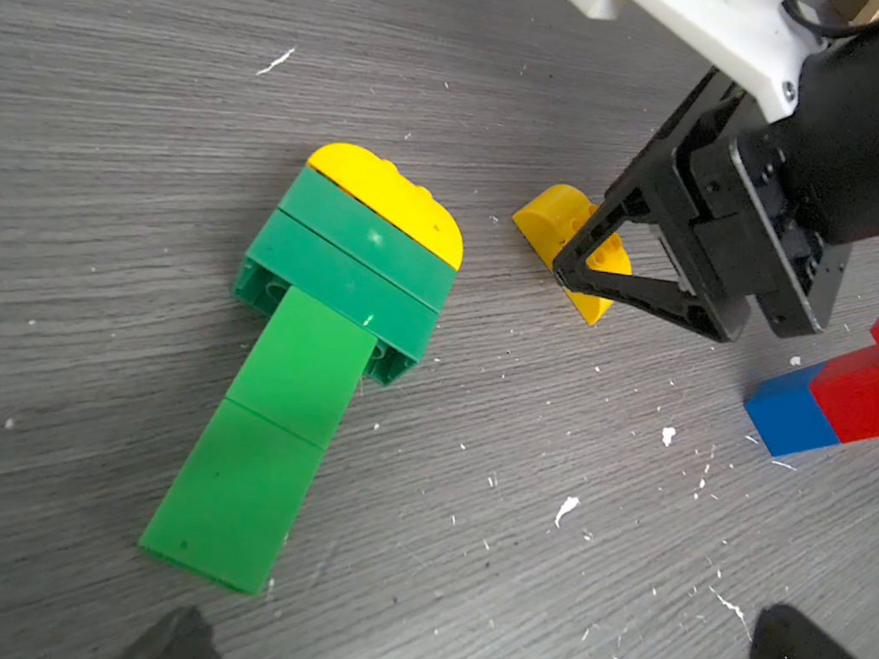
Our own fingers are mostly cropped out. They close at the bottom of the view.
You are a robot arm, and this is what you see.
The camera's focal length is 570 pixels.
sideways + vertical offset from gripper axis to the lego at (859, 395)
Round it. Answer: 18 centimeters right, then 6 centimeters down
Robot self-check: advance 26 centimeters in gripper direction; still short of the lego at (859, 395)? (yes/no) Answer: No
